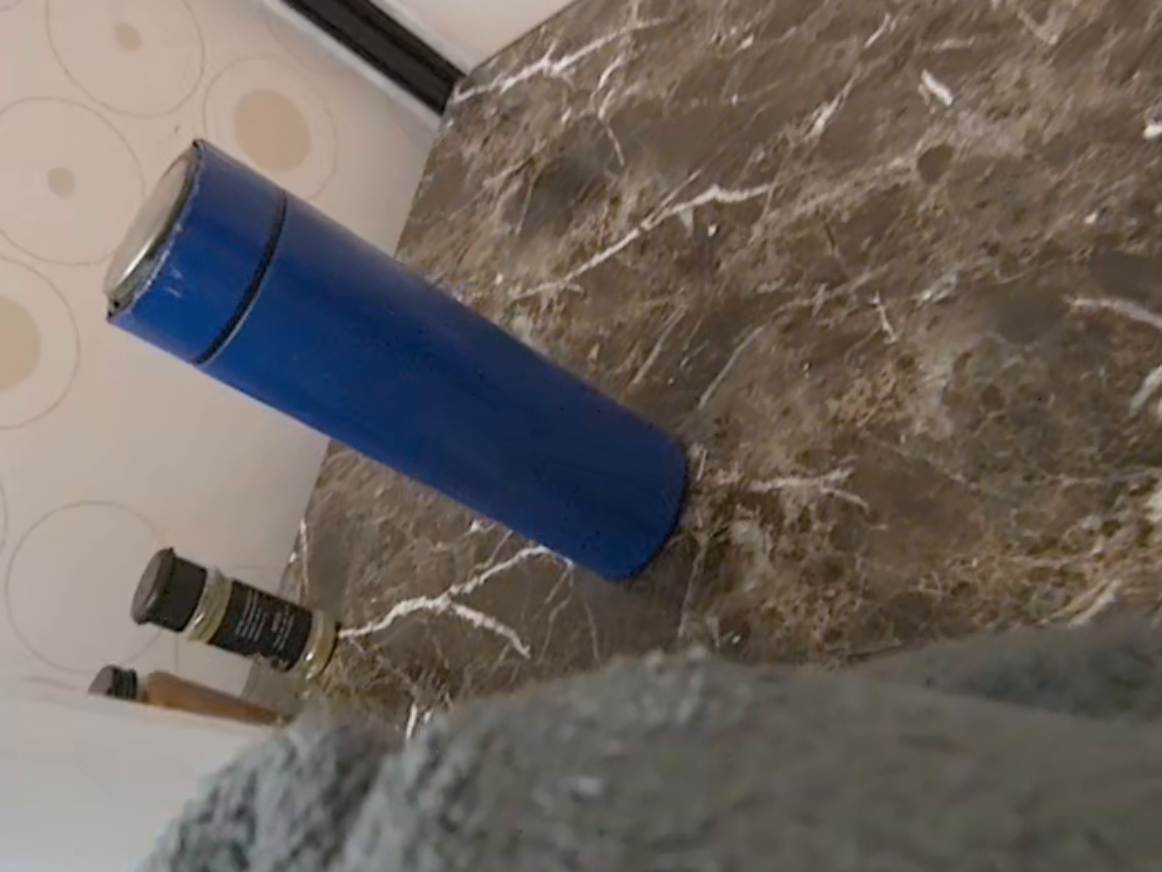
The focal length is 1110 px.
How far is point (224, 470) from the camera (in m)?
0.790
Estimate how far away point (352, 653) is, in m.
0.630
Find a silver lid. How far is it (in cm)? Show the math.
Position in the image: (158, 220)
Edges: (111, 310), (194, 143)
Span in the image = sqrt((194 - 111)^2 + (310 - 143)^2) = 186 px
Physical span: about 5.7 cm
Distance = focal length * physical span / span in the image = 1110 * 5.7 / 186 = 34.0 cm
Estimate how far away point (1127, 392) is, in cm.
32.3
